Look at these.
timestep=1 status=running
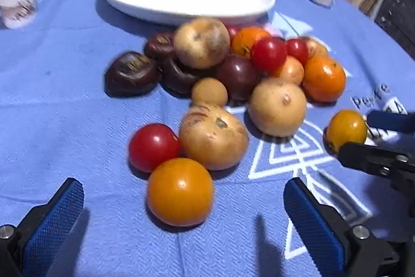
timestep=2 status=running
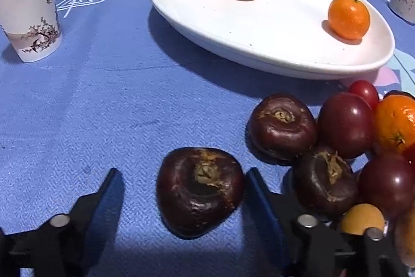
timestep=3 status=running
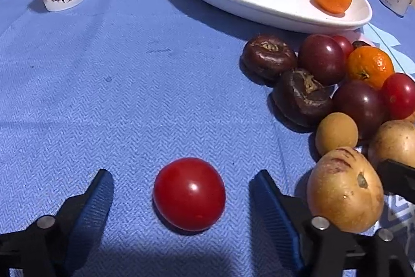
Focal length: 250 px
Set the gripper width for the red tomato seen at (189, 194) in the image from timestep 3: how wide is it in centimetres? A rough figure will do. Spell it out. Three centimetres
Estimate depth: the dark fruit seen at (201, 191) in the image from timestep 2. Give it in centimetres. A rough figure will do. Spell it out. Ten centimetres
